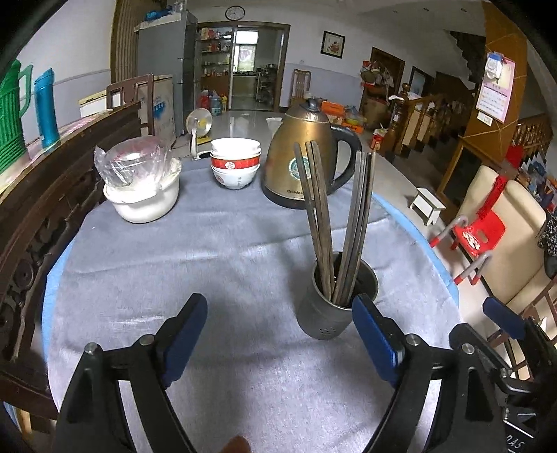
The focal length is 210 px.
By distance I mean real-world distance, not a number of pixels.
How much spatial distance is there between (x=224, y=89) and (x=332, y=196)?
4239mm

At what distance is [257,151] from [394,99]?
2865mm

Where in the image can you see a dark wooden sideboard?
[42,195]

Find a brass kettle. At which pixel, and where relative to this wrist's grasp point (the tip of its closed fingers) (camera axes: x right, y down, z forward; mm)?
(283, 147), offset (12, -219, 273)

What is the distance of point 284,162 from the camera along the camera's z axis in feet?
1.361

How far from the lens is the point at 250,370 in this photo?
0.758ft

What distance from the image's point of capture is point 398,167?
8.091 feet

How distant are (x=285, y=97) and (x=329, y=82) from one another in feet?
3.323

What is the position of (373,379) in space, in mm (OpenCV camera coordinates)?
(133, 194, 228)

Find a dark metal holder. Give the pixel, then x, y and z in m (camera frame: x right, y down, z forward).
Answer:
[334,307], at (0.057, 0.068, 0.202)

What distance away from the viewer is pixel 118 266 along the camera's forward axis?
30.7cm

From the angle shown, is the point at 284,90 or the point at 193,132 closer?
the point at 193,132

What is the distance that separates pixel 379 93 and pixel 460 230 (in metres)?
4.319

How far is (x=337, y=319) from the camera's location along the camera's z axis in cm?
21.9

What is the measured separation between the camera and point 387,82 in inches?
137.63

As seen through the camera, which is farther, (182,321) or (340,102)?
(340,102)

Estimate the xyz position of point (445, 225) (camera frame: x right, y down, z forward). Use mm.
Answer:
(1664, -134, 1647)

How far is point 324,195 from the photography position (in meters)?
0.220

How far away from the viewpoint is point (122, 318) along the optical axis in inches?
9.62

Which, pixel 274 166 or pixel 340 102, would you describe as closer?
pixel 274 166
